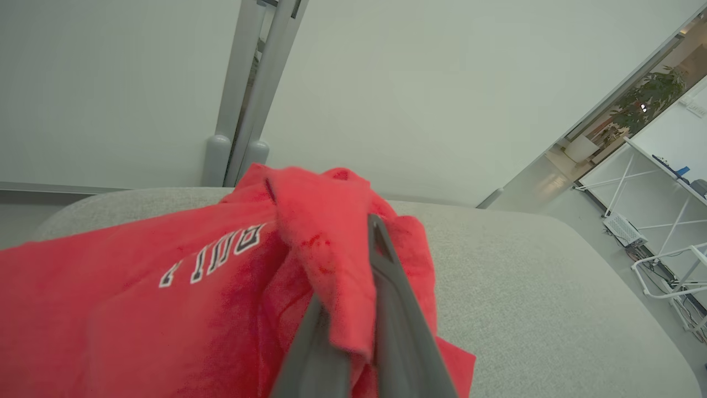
closer to viewer the seat located at x=525, y=287 vs the surface at x=629, y=100: the seat located at x=525, y=287
closer to viewer the surface at x=207, y=26 vs the surface at x=645, y=53: the surface at x=207, y=26
closer to viewer the surface at x=523, y=85 vs the surface at x=494, y=289: the surface at x=494, y=289
closer to viewer the surface at x=83, y=162 vs the surface at x=547, y=372: the surface at x=547, y=372
